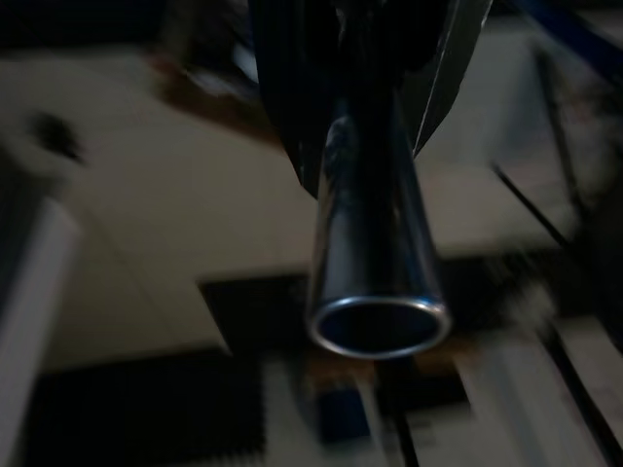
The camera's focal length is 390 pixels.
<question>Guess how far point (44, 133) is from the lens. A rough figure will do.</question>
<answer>That's 887 millimeters.</answer>
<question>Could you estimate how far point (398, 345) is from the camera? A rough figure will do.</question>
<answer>Around 67 millimeters.</answer>
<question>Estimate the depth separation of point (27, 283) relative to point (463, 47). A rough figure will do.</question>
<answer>Point (27, 283) sits 811 millimeters further back.</answer>
